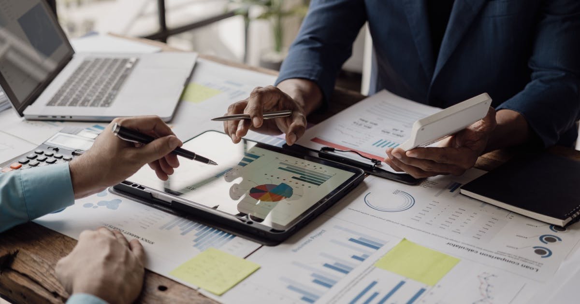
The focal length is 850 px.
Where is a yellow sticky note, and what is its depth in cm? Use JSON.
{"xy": [214, 271], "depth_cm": 83.3}
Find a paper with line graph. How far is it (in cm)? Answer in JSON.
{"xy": [369, 125], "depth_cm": 115.5}
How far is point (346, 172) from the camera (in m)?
0.991
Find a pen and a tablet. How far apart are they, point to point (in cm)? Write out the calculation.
Pen: at (148, 139), depth ≈ 92.5 cm
Tablet: at (248, 186), depth ≈ 94.6 cm
Gap across the image ≈ 11.9 cm
Depth gap = 94.6 − 92.5 = 2.1 cm
Total distance = √(gap across the image² + depth gap²) = √(11.9² + 2.1²) = 12.1 cm
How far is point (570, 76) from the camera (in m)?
1.152
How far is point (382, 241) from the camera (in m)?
0.886
